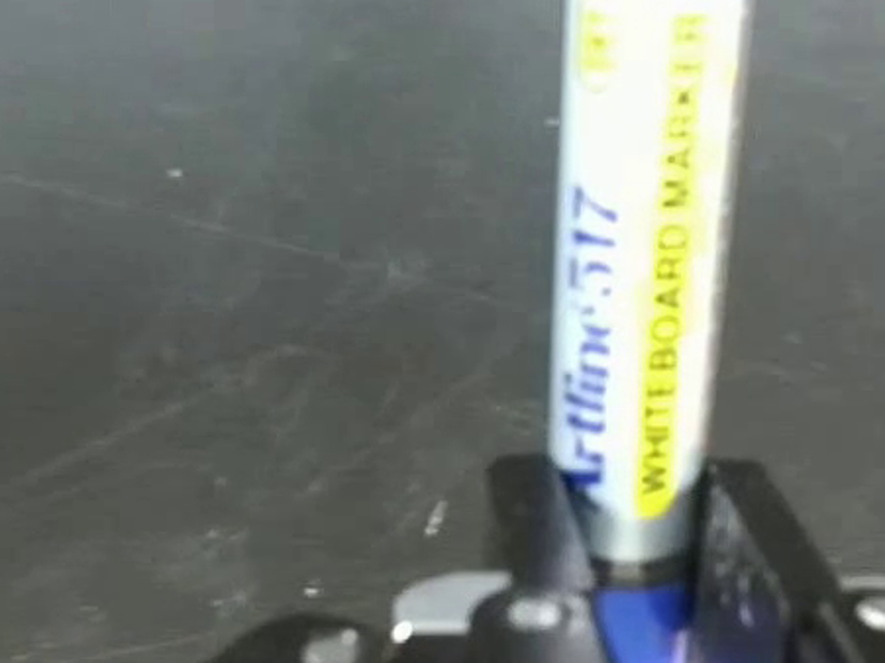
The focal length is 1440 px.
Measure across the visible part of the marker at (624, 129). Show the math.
Physical size ≈ 1.8 cm
Edges: (562, 127), (734, 135)
Size in pixels = √((734 − 562)² + (135 − 127)²) = 172 px
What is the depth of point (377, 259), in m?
0.257
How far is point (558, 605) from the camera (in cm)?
12.9
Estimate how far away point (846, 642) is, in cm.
12.5
